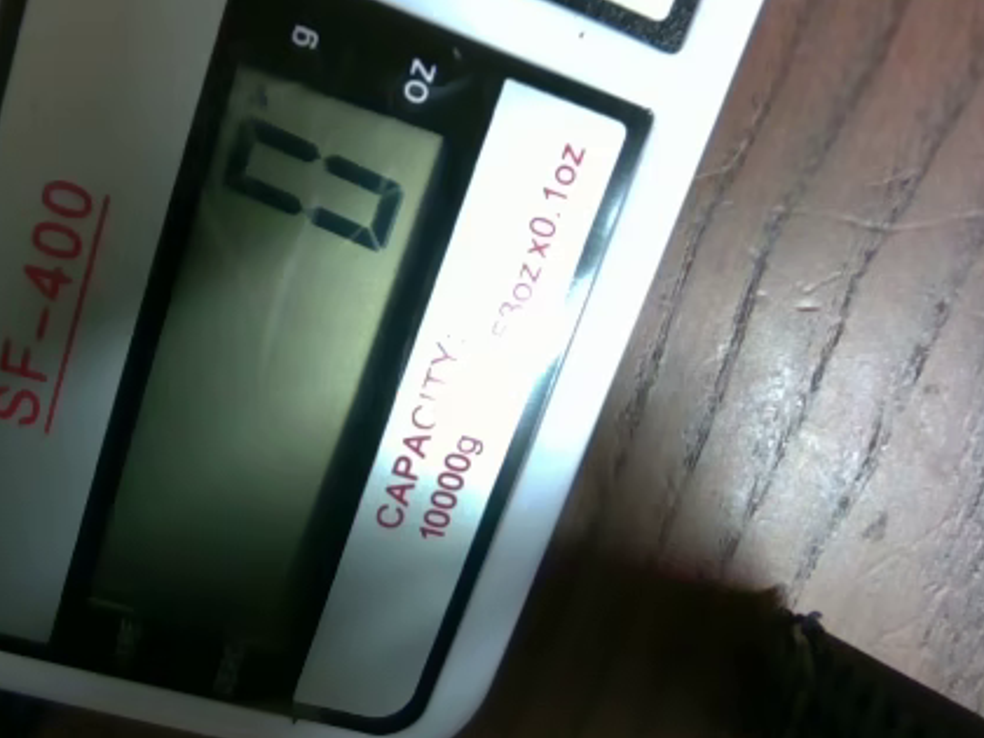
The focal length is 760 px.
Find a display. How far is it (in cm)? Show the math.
Position in the image: (319, 167)
Opposite edges: (179, 623), (341, 102)
Size in pixels = sqrt((341 - 179)^2 + (623 - 102)^2) = 546 px
Actual size ≈ 5.3 cm
Distance from the camera = focal length * actual size / size in pixels = 760 * 5.3 / 546 = 7.4 cm
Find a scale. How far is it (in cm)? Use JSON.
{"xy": [153, 263], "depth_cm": 7.0}
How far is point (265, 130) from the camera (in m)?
0.069
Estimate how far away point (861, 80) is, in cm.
8.4
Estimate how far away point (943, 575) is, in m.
0.094
